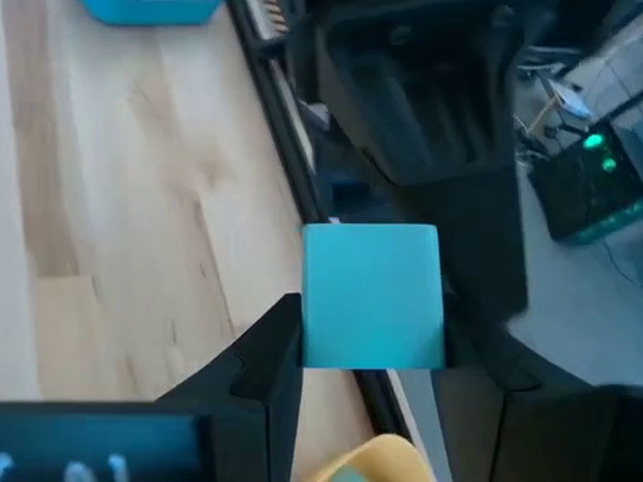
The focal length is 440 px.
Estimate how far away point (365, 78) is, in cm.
10.7
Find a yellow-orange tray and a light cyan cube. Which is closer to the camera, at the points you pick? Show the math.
Yellow-orange tray: at (373, 459), depth ≈ 30.1 cm
Light cyan cube: at (373, 294), depth ≈ 9.4 cm
Comparison: 9.4 < 30.1
Closer: light cyan cube
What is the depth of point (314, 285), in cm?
9.5
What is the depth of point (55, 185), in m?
0.326
